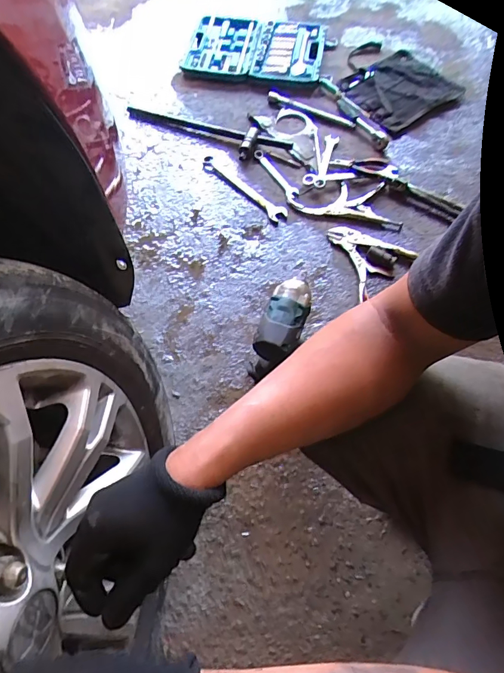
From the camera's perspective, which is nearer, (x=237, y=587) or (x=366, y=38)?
(x=237, y=587)

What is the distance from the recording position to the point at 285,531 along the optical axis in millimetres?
684

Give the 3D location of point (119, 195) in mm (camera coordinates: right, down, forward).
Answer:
(-263, -280, 852)

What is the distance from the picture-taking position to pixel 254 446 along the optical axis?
1.127ft

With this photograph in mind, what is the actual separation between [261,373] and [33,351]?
1.516ft

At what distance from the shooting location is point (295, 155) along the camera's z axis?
103.0cm

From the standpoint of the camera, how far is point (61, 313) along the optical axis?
1.093 feet

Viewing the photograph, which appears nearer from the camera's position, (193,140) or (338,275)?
(338,275)

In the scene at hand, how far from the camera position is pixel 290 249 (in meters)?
0.93

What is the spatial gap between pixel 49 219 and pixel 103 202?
0.06 metres

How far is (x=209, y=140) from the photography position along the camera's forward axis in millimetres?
1066

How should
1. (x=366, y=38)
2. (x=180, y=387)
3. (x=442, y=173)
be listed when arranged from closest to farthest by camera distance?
(x=180, y=387), (x=442, y=173), (x=366, y=38)

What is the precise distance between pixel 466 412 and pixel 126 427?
35.0 cm

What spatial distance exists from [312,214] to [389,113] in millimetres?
373

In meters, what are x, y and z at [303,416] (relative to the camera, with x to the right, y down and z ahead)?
(0.043, 0.066, 0.354)

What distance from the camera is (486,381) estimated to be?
16.91 inches

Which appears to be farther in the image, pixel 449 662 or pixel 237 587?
pixel 237 587

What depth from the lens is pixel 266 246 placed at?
3.087 ft

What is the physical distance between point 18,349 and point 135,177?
83.2cm

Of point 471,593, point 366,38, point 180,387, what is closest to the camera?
point 471,593

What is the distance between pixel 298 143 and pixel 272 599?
959mm

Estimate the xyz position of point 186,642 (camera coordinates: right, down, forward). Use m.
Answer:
(-0.097, 0.451, 0.631)

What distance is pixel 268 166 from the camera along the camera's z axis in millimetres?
1022
